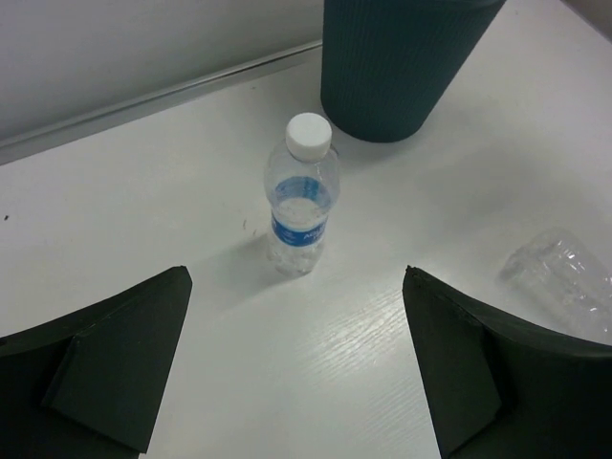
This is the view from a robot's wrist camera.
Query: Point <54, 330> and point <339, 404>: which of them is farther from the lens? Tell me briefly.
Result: Of the pair point <54, 330> and point <339, 404>, the one farther out is point <339, 404>.
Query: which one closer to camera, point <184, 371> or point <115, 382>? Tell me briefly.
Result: Of point <184, 371> and point <115, 382>, nearest the camera position is point <115, 382>.
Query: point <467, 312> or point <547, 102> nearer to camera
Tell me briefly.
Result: Comparing point <467, 312> and point <547, 102>, the smaller distance from the camera belongs to point <467, 312>.
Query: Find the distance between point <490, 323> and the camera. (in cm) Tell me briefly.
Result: The camera sees point <490, 323> at a depth of 8.7 centimeters.
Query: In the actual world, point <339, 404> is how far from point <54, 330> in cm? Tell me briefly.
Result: Straight-line distance, point <339, 404> to point <54, 330>: 35.0 centimeters.
